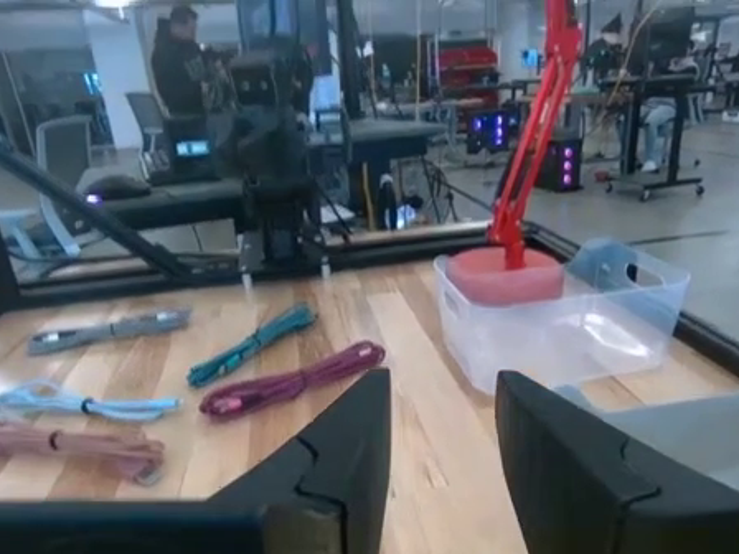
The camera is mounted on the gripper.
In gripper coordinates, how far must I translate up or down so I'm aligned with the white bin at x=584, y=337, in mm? 130 mm down
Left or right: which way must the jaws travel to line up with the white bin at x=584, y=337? right
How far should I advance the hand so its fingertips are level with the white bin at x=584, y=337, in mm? around 308 mm
